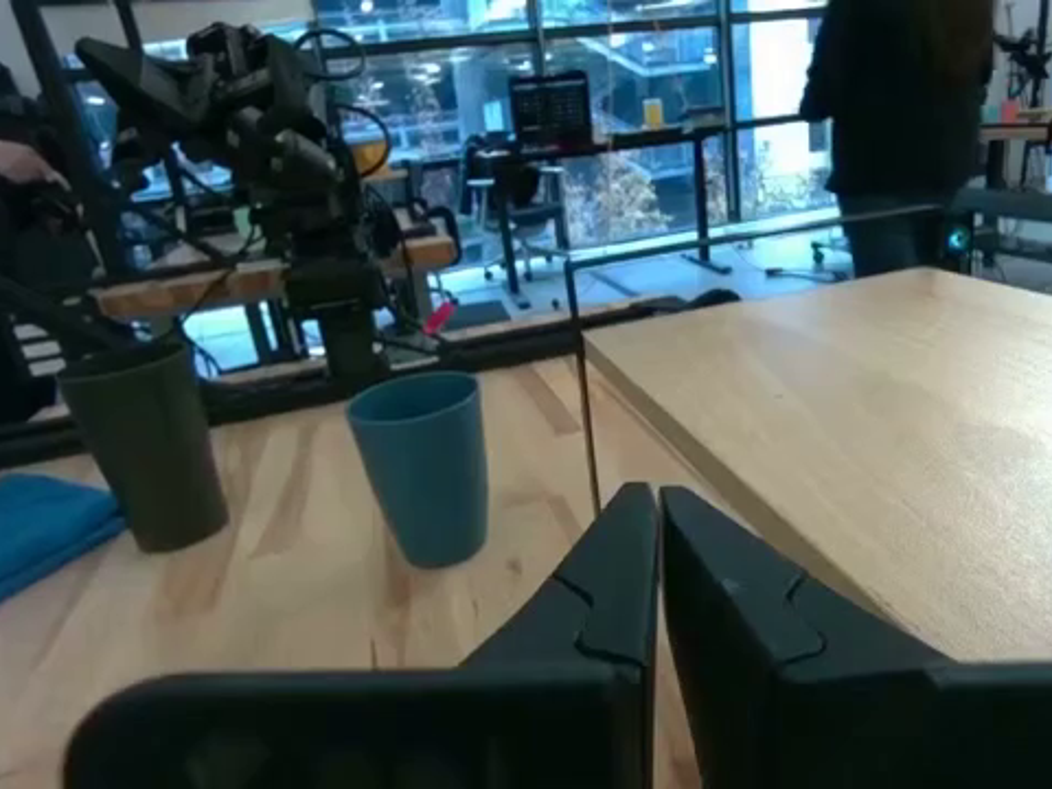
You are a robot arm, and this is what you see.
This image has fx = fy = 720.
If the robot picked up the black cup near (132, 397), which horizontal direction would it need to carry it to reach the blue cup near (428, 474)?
right
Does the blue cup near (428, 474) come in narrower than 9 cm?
yes
